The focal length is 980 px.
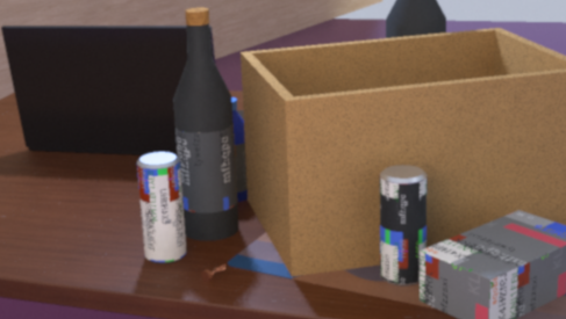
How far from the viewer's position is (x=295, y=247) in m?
1.18

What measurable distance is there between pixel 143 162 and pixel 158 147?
0.43 m

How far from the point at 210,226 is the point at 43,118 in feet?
1.62

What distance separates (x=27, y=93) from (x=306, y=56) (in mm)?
530

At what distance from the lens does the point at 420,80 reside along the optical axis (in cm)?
141.6

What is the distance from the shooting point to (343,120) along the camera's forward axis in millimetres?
1138

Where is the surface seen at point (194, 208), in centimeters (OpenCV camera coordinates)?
(-11.6, 6.4, 128.3)

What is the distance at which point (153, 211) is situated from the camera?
120.4cm

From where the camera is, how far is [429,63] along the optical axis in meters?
1.41

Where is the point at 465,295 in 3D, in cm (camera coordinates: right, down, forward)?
(19.3, 14.4, 106.0)

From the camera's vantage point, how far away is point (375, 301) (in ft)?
3.69

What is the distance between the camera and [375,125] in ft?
3.77

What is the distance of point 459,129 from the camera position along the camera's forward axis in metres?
1.18

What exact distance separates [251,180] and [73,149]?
1.385 feet

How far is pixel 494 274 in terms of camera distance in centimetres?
103.6

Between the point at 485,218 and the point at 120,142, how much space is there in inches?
26.28

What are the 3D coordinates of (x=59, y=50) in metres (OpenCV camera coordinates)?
(-0.361, -0.177, 1.572)
